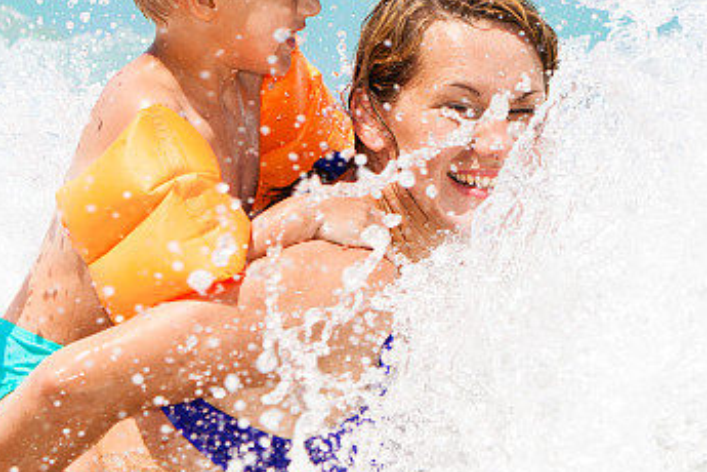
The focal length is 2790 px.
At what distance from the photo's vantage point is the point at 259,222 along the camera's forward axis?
23.2 ft

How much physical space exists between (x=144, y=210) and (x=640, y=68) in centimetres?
171

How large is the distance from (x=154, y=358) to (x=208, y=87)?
1103 mm

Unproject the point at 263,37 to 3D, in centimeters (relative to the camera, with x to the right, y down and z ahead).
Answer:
(-23, -51, 722)

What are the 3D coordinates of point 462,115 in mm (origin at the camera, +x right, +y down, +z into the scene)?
(279, -308, 7162)

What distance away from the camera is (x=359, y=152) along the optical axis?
27.4 feet

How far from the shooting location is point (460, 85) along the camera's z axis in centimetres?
715

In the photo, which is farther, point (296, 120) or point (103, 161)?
point (296, 120)

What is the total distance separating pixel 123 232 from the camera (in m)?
6.68

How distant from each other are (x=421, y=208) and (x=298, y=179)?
123 centimetres

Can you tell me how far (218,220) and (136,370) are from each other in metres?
0.41

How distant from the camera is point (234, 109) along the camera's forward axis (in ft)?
25.1

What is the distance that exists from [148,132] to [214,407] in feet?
2.68

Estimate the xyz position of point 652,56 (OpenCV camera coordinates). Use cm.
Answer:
(83, -50, 772)

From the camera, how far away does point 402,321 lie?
7.07 m

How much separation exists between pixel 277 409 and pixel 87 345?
2.12ft

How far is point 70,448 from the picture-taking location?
703 cm

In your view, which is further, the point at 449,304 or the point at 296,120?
the point at 296,120

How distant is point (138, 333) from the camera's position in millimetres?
6512

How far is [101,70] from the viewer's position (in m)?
14.5
